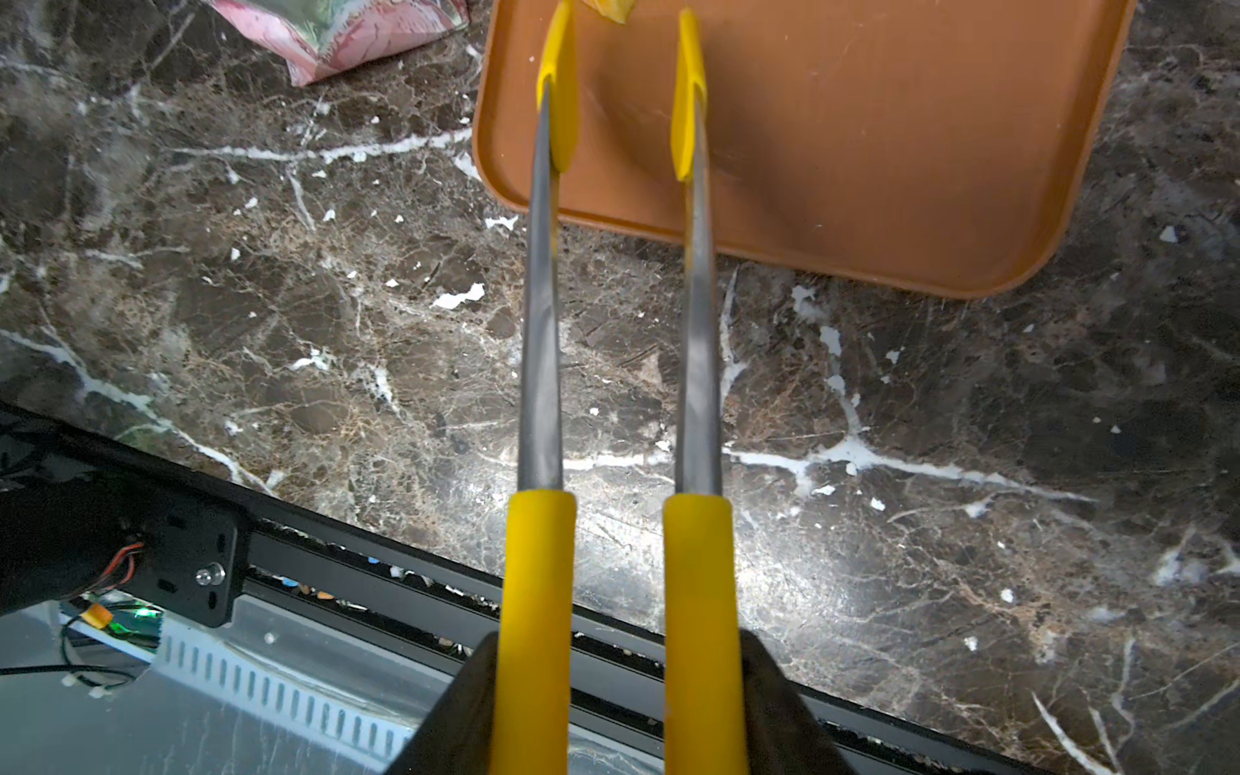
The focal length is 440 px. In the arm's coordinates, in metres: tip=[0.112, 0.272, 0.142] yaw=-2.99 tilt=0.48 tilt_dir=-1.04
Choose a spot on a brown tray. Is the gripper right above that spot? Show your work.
Brown tray: pixel (901, 130)
Spot straight below the gripper: (617, 647)
Gap right in the image ≈ 0.106 m
Gap up in the image ≈ 0.164 m
Image right, in the arm's axes = (cos(yaw), sin(yaw)) = (cos(-2.99), sin(-2.99)) = (-0.989, -0.151)
Image up, in the arm's axes = (-sin(yaw), cos(yaw)) = (0.151, -0.989)
Move = gap right × image right + gap up × image up = 0.106 × (-0.989, -0.151) + 0.164 × (0.151, -0.989) = (-0.080, -0.178) m
New position = tip + move = (0.112, 0.272) + (-0.080, -0.178) = (0.032, 0.094) m
Length of the move = √((-0.080)² + (-0.178)²) = 0.195 m
Lined up (within 0.02 m)? 0.195 ≥ 0.02, so no
